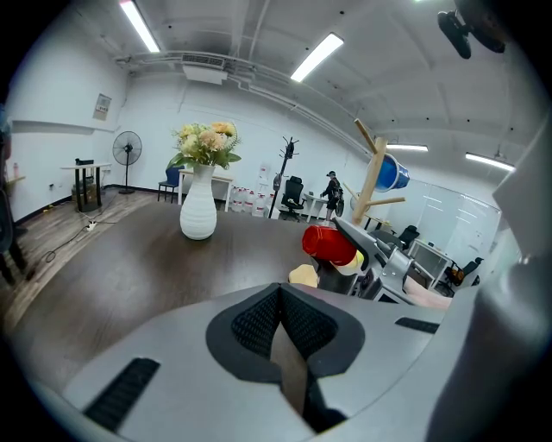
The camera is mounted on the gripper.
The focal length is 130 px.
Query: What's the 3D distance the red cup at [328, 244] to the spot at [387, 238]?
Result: Somewhere around 1519 mm.
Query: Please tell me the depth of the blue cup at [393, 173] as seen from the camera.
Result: Roughly 187 mm.
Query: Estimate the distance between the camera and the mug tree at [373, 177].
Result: I'd say 188 mm.
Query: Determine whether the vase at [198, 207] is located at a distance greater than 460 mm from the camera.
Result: No.
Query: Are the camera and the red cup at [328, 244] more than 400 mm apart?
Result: No.
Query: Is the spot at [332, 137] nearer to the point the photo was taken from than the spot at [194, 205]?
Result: No.
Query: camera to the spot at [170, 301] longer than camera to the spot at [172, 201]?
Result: No.
